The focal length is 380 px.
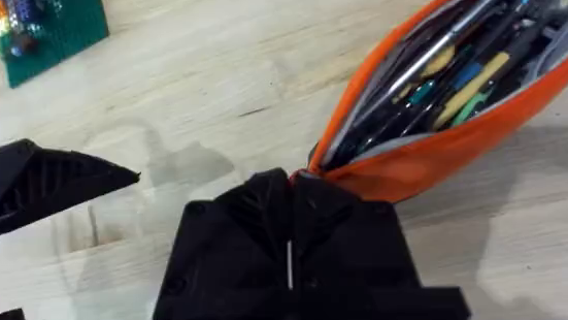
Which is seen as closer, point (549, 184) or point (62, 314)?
point (549, 184)

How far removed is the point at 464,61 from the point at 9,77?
52.2cm

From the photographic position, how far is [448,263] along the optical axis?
298mm

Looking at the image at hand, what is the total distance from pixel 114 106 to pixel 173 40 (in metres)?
0.100

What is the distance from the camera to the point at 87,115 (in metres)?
0.434

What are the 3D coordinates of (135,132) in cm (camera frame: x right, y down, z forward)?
(-16.1, -3.0, 40.9)

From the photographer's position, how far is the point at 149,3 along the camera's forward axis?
1.365 feet

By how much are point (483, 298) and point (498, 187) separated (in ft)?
0.282

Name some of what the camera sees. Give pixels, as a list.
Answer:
- bag (436, 127)

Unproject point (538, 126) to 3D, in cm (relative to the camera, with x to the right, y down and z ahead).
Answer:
(19.4, -2.6, 28.5)

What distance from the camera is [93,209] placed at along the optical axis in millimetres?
420

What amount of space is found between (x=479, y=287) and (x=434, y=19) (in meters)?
0.203

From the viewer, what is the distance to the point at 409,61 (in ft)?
0.768

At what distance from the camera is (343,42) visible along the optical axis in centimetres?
33.9

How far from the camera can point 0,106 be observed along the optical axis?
1.587ft

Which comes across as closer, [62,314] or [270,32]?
[270,32]

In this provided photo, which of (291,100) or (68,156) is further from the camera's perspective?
(291,100)

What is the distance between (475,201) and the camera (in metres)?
0.295
